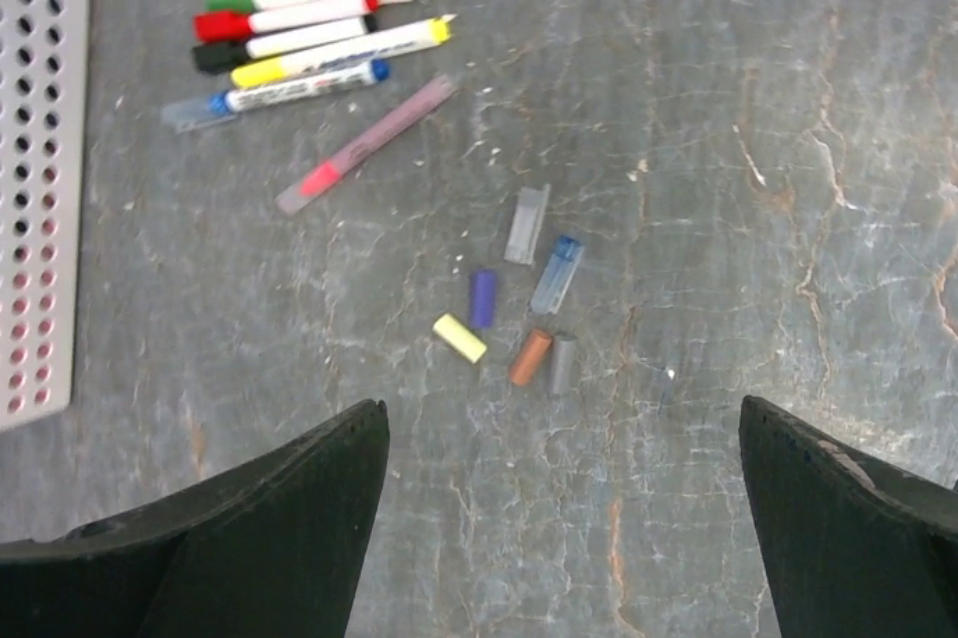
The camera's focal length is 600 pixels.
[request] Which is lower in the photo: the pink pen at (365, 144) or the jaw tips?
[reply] the jaw tips
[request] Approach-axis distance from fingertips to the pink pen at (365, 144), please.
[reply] 20.2 cm
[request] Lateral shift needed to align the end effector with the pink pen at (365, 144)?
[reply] left 10.5 cm
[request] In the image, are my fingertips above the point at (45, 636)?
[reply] yes
